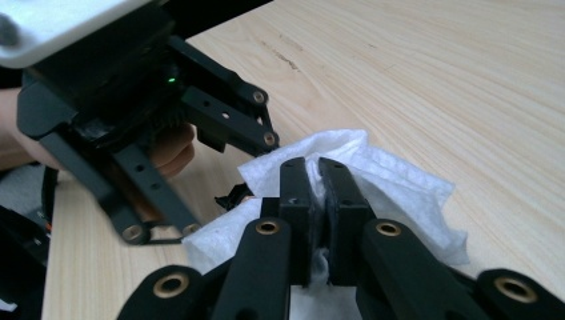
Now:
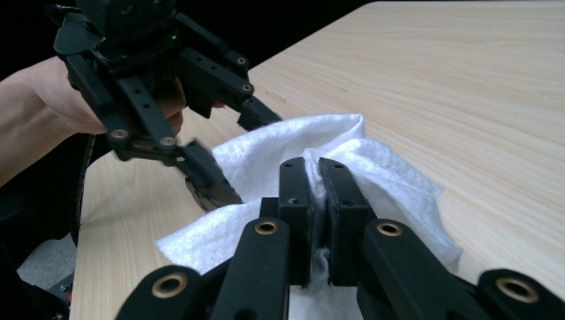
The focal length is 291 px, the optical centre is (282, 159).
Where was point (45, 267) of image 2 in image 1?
[22, 192]
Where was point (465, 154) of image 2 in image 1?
[510, 140]
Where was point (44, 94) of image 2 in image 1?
moved
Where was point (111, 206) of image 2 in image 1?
hidden
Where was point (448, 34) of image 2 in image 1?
out of view
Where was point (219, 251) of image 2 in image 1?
hidden
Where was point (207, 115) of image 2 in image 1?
moved
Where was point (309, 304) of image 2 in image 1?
moved
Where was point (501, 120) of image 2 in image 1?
[556, 106]
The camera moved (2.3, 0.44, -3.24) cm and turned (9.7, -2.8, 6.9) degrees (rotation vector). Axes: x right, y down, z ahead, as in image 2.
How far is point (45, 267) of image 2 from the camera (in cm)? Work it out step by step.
Match in image 1: (22, 192)
Lens distortion: small
With the camera's turn undone = (22, 192) rotated by (-9.7, 2.8, -6.9) degrees = (45, 272)
Parallax in y = 272 - 267 = 5 px, too small to triangulate
Depth by eye ≈ 129.3 cm
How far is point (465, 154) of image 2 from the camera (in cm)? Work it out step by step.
Match in image 1: (510, 140)
Lens distortion: small
With the camera's turn undone = (510, 140) rotated by (-9.7, 2.8, -6.9) degrees = (532, 160)
Parallax in x = 532 - 465 = 67 px
Pixels from centre = 532 - 282 = 250 px
Depth = (focal length · move right - pixels from centre · move ahead) / parallax = (291 · 2.3 - 250 · (-3.24)) / 67 = (669.3 - (-810)) / 67 = 1479.3 / 67 = 22.1 cm
